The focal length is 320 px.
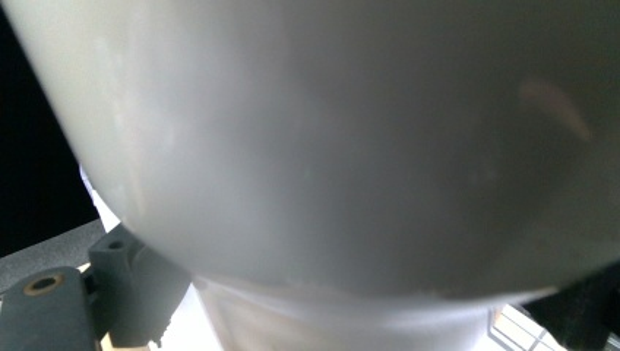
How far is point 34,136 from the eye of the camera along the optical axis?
1.08 meters

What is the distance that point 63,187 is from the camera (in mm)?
1211

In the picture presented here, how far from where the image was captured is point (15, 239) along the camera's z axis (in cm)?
117.4

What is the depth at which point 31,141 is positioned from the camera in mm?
1083

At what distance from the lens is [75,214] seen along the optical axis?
4.202 ft

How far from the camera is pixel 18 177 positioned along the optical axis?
3.609 ft

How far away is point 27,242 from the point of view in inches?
47.49
